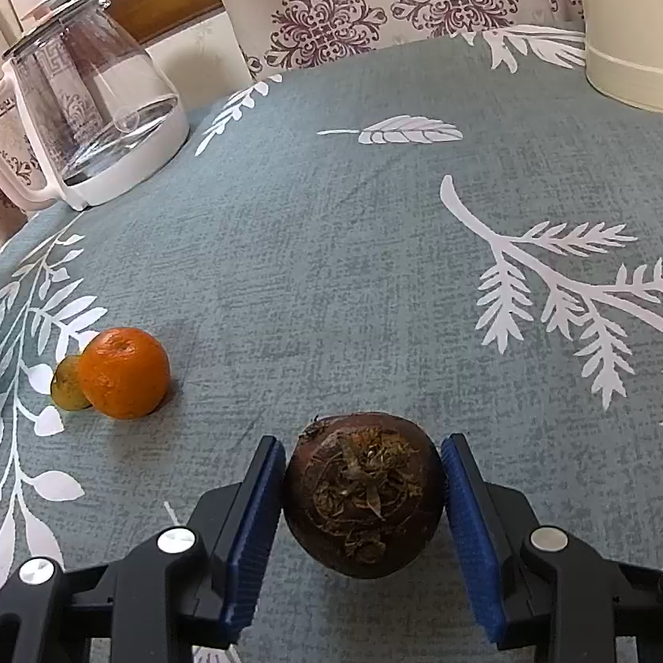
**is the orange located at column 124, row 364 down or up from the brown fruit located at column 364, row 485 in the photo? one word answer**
up

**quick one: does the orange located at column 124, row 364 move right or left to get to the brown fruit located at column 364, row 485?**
right

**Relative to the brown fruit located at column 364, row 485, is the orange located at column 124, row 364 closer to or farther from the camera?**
farther

